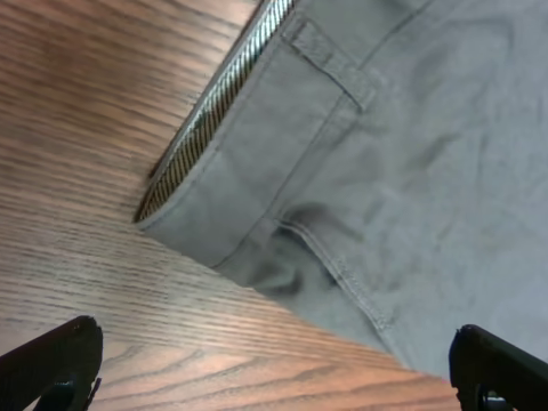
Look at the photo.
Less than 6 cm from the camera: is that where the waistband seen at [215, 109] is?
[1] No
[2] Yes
[1] No
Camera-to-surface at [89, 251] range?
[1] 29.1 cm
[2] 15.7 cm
[2] 15.7 cm
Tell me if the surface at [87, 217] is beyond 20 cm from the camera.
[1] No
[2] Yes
[1] No
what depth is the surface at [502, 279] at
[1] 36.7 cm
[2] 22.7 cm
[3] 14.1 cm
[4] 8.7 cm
[2] 22.7 cm
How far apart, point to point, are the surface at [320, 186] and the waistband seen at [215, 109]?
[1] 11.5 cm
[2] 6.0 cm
[2] 6.0 cm
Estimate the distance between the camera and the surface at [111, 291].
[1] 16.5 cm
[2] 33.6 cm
[1] 16.5 cm
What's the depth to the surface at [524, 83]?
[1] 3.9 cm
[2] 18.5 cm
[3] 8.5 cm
[2] 18.5 cm
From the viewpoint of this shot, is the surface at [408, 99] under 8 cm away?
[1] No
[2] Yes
[1] No
